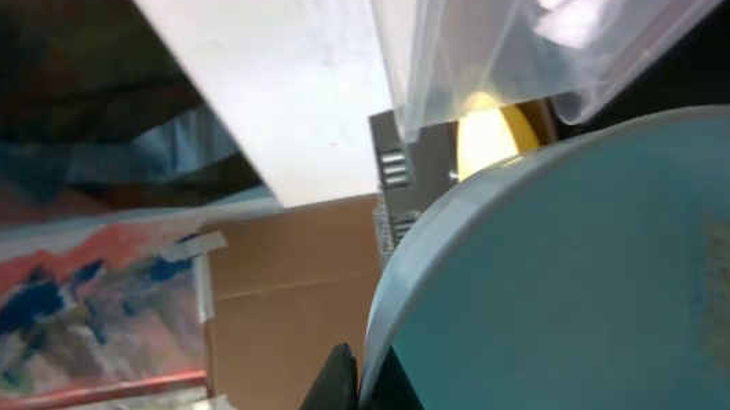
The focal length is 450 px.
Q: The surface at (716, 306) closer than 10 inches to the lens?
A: yes
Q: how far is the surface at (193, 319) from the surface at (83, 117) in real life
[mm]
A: approximately 567 millimeters
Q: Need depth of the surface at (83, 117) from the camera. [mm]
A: approximately 1000 millimeters
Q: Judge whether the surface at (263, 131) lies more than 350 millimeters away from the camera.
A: yes
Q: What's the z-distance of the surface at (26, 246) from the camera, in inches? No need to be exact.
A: approximately 47 inches
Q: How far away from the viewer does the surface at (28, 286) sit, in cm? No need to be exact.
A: approximately 119 centimeters
